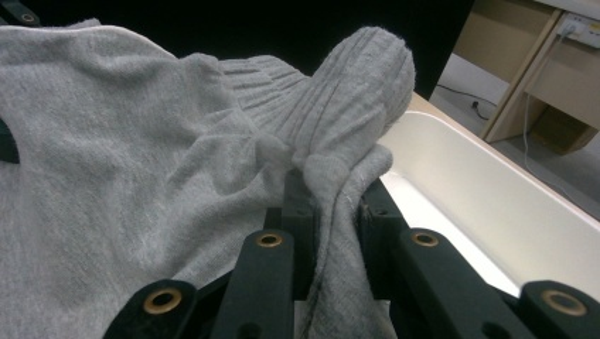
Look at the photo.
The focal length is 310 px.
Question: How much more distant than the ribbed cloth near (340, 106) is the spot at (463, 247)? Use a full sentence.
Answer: In this image, the spot at (463, 247) is behind the ribbed cloth near (340, 106) by roughly 24.2 cm.

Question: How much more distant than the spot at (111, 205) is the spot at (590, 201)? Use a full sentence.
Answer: In this image, the spot at (590, 201) is behind the spot at (111, 205) by roughly 139.3 cm.

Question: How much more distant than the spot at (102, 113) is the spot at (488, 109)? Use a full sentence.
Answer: In this image, the spot at (488, 109) is behind the spot at (102, 113) by roughly 194.1 cm.

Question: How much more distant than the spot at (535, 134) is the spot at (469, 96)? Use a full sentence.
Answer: In this image, the spot at (469, 96) is behind the spot at (535, 134) by roughly 39.1 cm.

